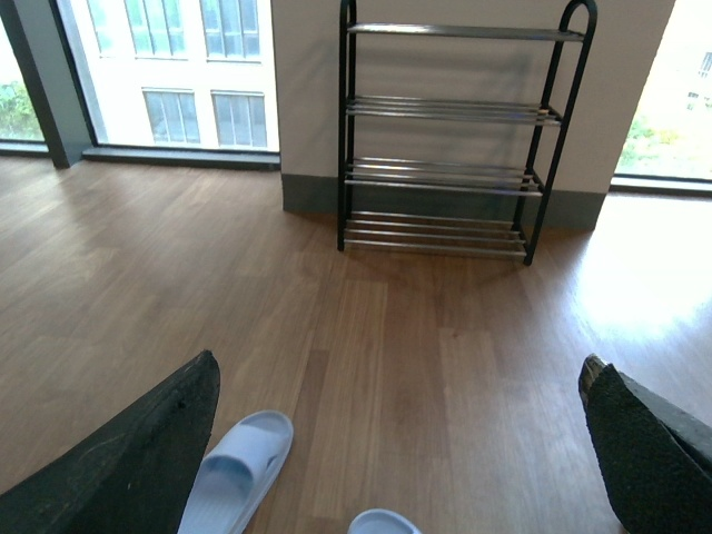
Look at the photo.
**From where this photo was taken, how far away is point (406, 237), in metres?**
It's 1.241 metres away.

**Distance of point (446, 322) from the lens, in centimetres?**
I'd say 91.0 centimetres.

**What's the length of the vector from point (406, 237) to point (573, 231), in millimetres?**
Somewhere around 498 millimetres.

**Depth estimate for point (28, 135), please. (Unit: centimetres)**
It's roughly 191.1 centimetres from the lens.

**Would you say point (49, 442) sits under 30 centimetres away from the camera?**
No.

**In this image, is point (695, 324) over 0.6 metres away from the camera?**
Yes.

